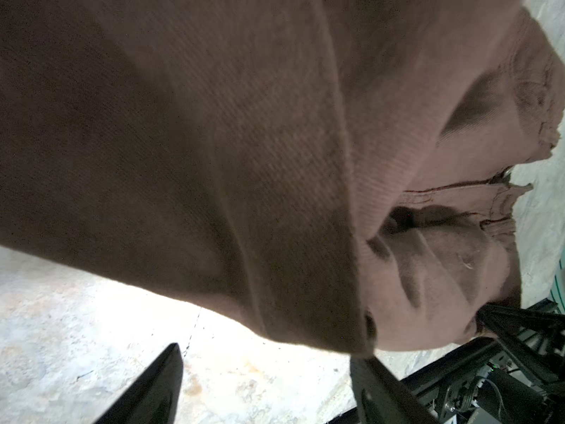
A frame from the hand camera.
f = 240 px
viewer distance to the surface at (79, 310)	11.7 cm.
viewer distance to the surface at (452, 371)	34.5 cm.
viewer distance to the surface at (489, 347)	38.7 cm.
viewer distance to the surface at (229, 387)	17.4 cm.
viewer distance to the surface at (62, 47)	9.0 cm.
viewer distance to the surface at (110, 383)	13.1 cm.
